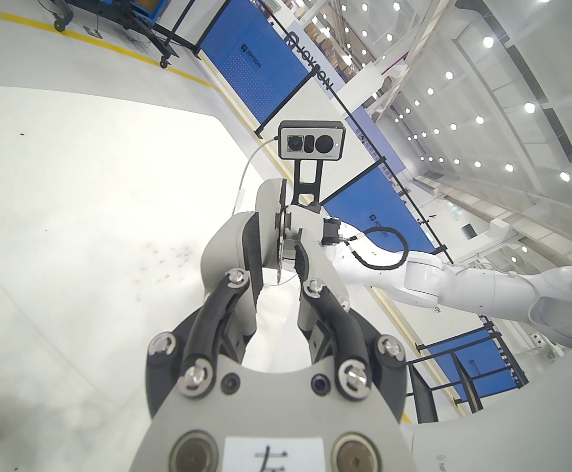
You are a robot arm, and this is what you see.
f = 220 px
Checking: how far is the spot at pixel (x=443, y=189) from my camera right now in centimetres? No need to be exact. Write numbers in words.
Five hundred forty-five centimetres.
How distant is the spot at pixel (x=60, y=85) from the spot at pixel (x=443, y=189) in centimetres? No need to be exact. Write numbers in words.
Seven hundred thirteen centimetres.
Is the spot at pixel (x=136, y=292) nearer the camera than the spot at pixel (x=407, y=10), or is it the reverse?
The spot at pixel (x=136, y=292).
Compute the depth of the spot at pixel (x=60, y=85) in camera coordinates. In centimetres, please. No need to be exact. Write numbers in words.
One hundred thirteen centimetres.
